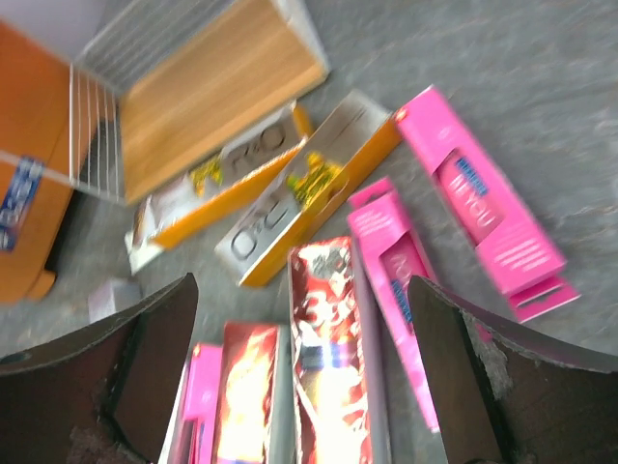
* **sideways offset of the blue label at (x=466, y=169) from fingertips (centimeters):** 11.5 right
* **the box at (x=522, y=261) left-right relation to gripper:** right
